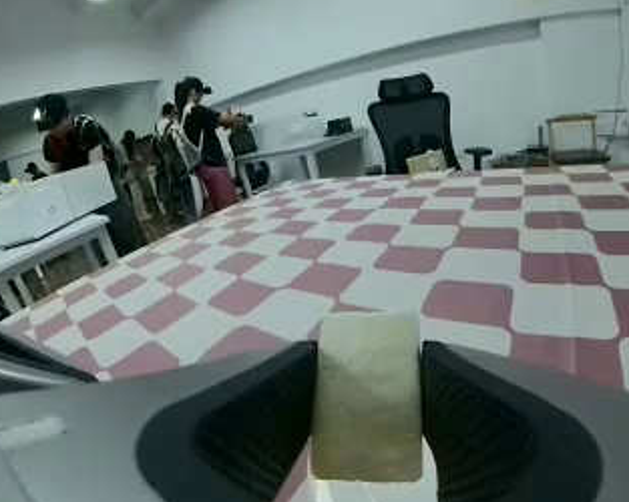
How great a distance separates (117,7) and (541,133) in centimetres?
561.2

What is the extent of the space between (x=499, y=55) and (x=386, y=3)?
3.624 ft

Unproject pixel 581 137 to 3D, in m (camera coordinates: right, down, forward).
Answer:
(1.940, -0.778, 1.589)

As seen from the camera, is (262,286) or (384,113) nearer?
(262,286)

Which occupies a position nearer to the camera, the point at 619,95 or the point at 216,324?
the point at 216,324

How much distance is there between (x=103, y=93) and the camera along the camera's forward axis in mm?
4227

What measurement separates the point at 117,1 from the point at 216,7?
5.511ft

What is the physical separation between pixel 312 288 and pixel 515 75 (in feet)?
8.52

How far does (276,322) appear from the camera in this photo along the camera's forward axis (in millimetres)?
334

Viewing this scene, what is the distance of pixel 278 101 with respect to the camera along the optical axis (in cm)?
337.8

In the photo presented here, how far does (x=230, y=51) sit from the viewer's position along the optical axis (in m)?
3.31

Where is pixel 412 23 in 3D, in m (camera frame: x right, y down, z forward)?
(0.786, -1.938, 2.045)

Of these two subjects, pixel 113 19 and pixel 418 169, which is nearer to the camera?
pixel 418 169

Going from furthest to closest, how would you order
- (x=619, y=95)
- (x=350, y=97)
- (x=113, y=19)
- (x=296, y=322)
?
(x=113, y=19), (x=350, y=97), (x=619, y=95), (x=296, y=322)

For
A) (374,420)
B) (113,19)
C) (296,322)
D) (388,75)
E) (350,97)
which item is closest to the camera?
(374,420)

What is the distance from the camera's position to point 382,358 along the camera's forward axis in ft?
0.33

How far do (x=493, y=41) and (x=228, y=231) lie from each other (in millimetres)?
2556

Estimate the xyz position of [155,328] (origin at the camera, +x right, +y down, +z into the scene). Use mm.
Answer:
(-199, 100, 375)

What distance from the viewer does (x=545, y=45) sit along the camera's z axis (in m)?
1.56

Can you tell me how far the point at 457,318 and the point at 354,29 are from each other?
2.99 m

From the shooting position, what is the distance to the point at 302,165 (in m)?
3.62

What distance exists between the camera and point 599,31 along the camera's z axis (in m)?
1.24

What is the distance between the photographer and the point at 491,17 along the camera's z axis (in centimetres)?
167.0
